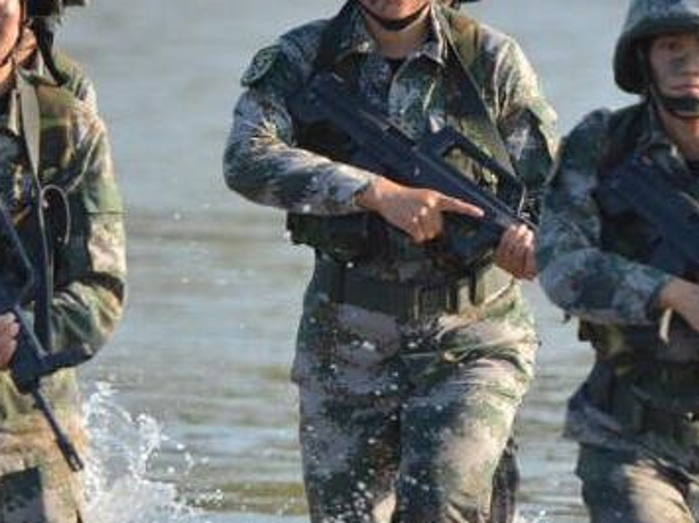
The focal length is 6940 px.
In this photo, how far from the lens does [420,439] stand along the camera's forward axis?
17799 mm

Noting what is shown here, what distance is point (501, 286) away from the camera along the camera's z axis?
18152 mm

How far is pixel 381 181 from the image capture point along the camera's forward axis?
1741cm

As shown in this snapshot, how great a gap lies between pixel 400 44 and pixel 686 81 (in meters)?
2.44

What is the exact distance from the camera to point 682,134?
1584 cm

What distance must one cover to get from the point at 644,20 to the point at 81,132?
140 cm

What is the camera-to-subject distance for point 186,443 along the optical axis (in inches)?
1067

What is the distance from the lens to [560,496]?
25229 millimetres

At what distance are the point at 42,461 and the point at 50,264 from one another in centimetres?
46

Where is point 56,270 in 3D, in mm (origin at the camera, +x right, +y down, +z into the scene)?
(-677, 20, 16022)

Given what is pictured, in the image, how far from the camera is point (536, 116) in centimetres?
1807

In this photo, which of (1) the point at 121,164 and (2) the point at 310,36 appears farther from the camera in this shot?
(1) the point at 121,164

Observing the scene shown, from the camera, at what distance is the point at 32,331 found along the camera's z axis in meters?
15.6

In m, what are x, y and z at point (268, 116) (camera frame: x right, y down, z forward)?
(-0.21, -0.38, 18.01)

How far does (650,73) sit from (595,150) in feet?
0.78

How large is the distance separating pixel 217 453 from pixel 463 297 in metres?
8.85

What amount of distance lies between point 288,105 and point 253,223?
21.1 metres

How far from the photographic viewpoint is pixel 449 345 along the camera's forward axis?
58.8ft

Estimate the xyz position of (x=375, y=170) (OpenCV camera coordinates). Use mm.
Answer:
(66, -236, 17900)
